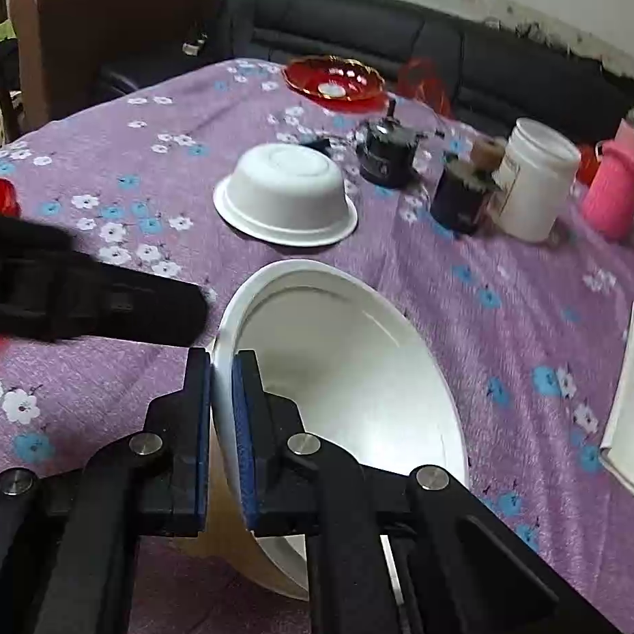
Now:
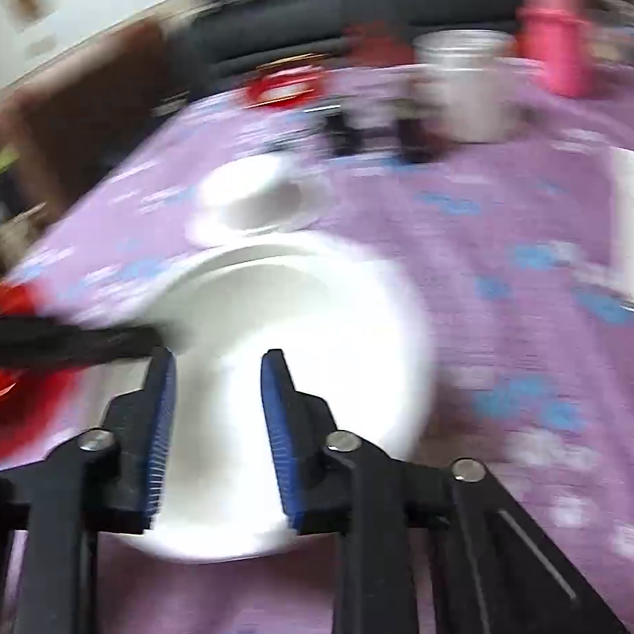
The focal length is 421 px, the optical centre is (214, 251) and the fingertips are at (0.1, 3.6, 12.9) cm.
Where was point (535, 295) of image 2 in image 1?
[533, 417]
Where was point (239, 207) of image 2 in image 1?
[270, 197]
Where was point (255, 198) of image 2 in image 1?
[294, 196]
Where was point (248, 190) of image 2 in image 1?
[290, 184]
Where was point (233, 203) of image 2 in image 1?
[266, 190]
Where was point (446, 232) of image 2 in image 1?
[470, 318]
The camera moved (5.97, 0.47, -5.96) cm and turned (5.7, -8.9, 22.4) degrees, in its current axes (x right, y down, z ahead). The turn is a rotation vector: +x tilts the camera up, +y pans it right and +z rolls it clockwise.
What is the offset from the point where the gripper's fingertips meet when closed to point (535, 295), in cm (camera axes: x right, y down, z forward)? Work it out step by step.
Match in image 1: (533, 417)
Lens distortion: too large to triangulate
Depth by eye ≈ 22.1 cm
Right of the camera ≈ 21.6 cm
Down from the camera ≈ 2.9 cm
From the fingertips = (right, down, depth) − fingertips = (21.6, 2.9, 22.1) − (0.1, 3.6, 12.9) = (21.5, -0.7, 9.2) cm
Between the fingers? no
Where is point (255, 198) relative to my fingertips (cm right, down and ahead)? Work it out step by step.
Match in image 1: (294, 196)
Lens distortion: small
Without the rotation = (294, 196) rotated by (-5.7, 8.9, -22.4) degrees = (341, 196)
Parallax in x = 341 − 255 = 86 px
Pixels from centre = 341 − 214 = 127 px
Depth = (focal length × move right − pixels from centre × move ahead) / parallax = (421 × 5.97 − 127 × (-5.96)) / 86 = (2513.37 − (-756.92)) / 86 = 3270.29 / 86 = 38.0 cm
Right of the camera = (x − centre x) × depth / focal length = (255 − 214) × 38.0 / 421 = 3.7 cm
Down from the camera = (y − centre y) × depth / focal length = (198 − 251) × 38.0 / 421 = -4.8 cm
From the fingertips = (right, down, depth) − fingertips = (3.7, -4.8, 38.0) − (0.1, 3.6, 12.9) = (3.6, -8.4, 25.1) cm
Between the fingers? no
